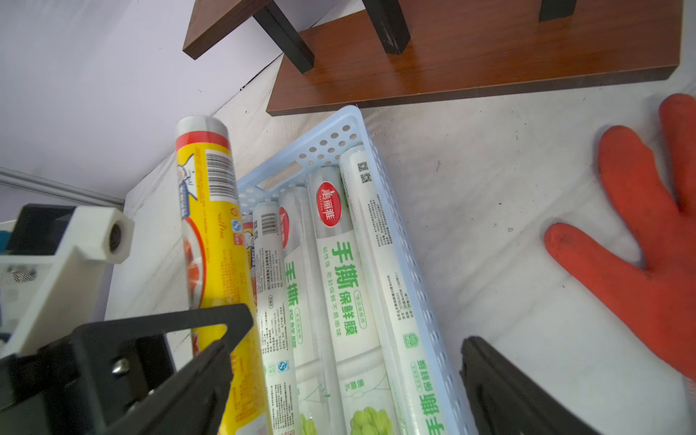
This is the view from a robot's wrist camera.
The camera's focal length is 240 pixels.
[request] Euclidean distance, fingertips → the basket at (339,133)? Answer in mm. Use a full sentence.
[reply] Right now, the basket is 214 millimeters from the gripper tips.
